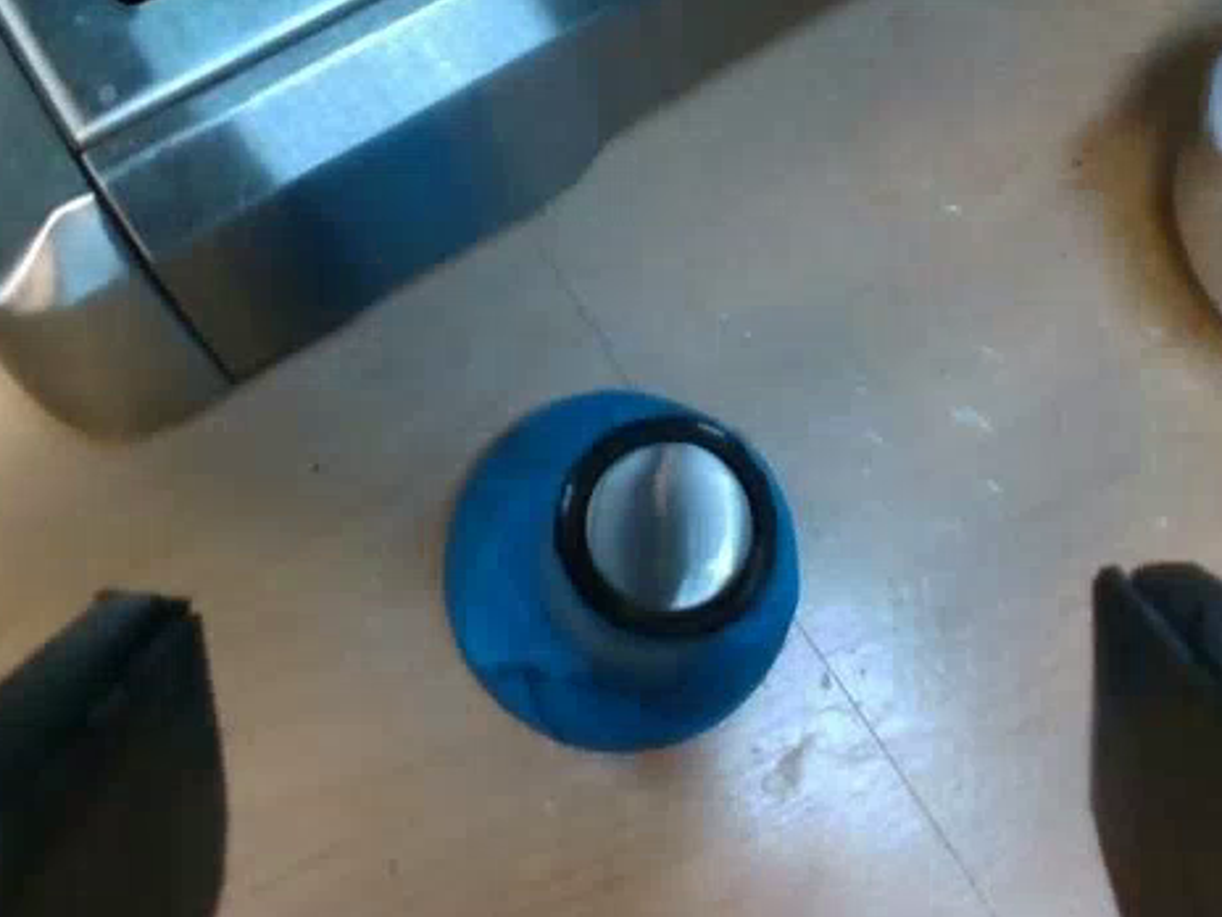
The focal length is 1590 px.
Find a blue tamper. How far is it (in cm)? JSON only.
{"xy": [625, 541], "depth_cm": 16.8}
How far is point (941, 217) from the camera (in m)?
0.254
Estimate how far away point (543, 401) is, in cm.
24.1
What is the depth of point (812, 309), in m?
0.248
